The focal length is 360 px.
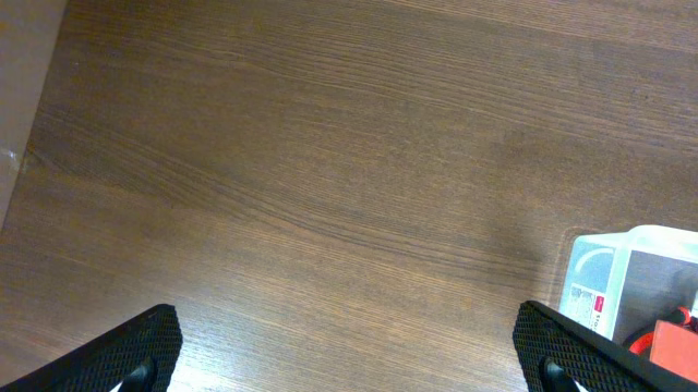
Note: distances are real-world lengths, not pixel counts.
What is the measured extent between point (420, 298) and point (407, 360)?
2.56 inches

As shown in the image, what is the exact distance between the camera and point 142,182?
416 millimetres

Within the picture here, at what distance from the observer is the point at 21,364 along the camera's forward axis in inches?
16.43

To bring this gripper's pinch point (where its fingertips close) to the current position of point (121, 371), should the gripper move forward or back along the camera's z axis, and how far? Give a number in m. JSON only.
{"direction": "back", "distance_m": 0.023}

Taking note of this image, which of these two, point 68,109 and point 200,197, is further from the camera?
point 68,109

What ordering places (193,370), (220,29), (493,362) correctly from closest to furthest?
(493,362) < (193,370) < (220,29)

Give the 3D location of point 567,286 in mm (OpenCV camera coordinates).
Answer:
(209, 87, 337)

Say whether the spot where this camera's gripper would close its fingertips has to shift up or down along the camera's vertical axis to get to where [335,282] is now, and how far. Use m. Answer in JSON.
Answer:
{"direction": "down", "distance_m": 0.058}

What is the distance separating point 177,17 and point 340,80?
0.728ft

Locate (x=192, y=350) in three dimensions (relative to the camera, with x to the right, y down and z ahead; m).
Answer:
(-0.176, 0.171, 0.393)

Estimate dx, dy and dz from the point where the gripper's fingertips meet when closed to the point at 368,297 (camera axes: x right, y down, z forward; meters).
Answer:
(0.020, 0.073, 0.278)

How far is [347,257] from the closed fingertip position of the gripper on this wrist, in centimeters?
28.6

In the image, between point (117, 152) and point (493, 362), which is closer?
point (493, 362)

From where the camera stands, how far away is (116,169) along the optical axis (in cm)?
42.2

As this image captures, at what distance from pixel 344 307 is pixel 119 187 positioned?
11.87 inches

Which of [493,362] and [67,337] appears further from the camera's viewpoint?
[67,337]

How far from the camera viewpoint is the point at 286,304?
0.383m

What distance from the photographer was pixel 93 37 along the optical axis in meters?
0.442

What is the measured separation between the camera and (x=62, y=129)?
436 mm

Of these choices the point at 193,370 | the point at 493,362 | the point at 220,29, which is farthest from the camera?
the point at 220,29

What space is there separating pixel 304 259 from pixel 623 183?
0.335m

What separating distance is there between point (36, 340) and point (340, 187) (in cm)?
40.7

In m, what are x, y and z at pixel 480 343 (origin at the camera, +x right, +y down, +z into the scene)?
(0.132, 0.149, 0.356)

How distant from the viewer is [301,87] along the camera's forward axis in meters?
0.401

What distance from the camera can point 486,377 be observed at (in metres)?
0.352

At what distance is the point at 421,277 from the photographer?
1.208ft

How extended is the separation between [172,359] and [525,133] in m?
0.373
